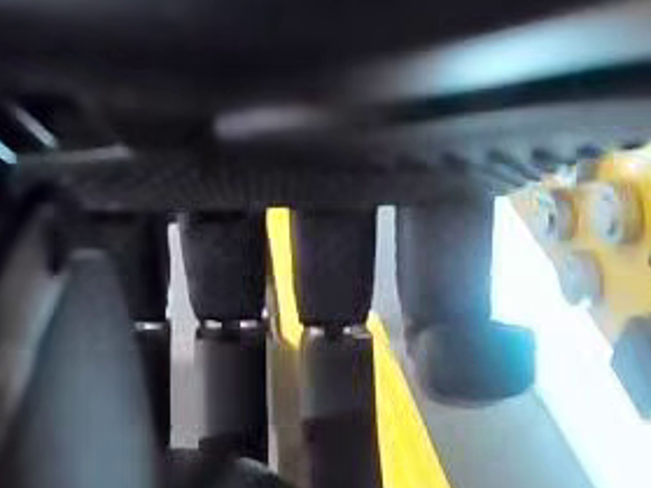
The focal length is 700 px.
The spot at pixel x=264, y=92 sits 5.3cm from the camera.
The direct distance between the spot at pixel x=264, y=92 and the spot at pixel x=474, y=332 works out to 8.6cm.
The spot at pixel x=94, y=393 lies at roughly 5.8cm from the camera.
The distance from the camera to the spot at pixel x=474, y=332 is 12.9cm.
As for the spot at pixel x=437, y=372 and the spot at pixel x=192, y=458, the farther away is the spot at pixel x=437, y=372.
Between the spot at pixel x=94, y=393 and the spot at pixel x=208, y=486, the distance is 3.5cm.
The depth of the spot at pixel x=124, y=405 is 6.4cm.
